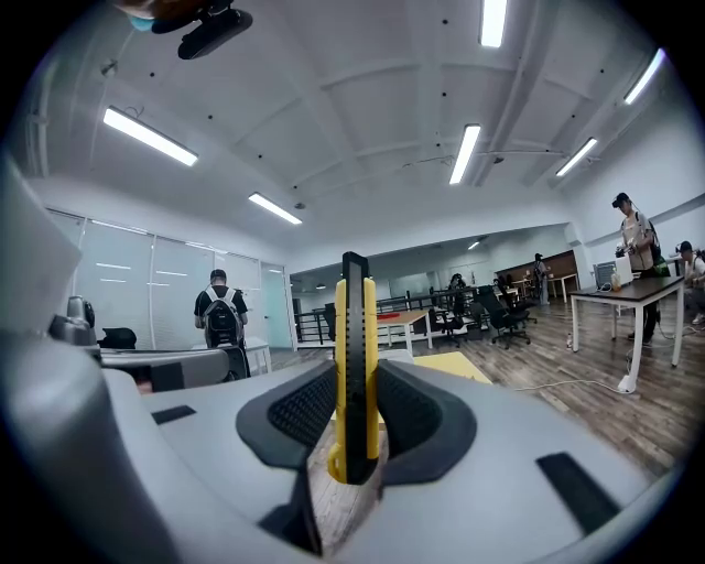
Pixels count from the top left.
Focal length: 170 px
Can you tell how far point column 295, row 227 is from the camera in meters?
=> 4.39 metres
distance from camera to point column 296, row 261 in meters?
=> 4.35 metres
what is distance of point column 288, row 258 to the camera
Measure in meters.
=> 4.41 metres
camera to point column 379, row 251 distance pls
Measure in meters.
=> 3.73 metres
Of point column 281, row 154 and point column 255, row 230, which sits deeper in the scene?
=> Point column 255, row 230
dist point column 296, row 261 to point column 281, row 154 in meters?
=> 2.65 metres
